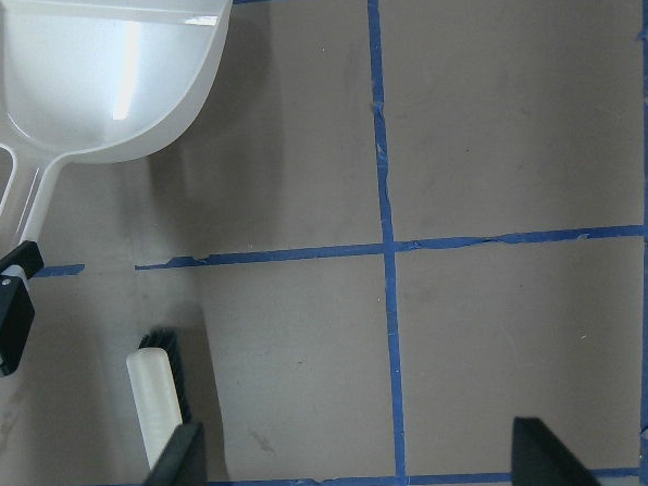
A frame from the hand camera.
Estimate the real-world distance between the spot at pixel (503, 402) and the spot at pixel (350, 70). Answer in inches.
about 14 in
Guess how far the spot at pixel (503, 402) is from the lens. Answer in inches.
about 19 in
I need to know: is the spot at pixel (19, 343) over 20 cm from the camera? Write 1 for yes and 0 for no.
1
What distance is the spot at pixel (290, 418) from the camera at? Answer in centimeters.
about 50 cm
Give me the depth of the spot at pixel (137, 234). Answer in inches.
about 19 in
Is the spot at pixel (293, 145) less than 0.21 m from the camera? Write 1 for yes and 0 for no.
0
